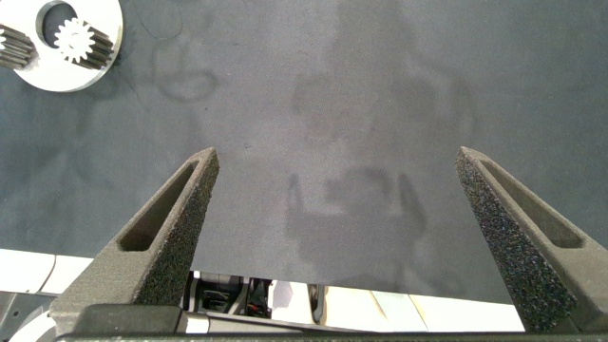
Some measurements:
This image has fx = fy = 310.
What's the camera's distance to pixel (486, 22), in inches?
The range from the camera to pixel (486, 22) is 11.0 in.
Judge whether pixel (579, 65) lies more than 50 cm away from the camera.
no
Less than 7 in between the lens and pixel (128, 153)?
no
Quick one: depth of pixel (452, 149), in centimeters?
The depth of pixel (452, 149) is 28.6 cm.
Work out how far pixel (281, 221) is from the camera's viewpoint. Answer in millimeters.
Relative to the camera, pixel (281, 221) sits at a depth of 307 mm.
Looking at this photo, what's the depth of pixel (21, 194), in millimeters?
The estimated depth of pixel (21, 194) from the camera is 338 mm.
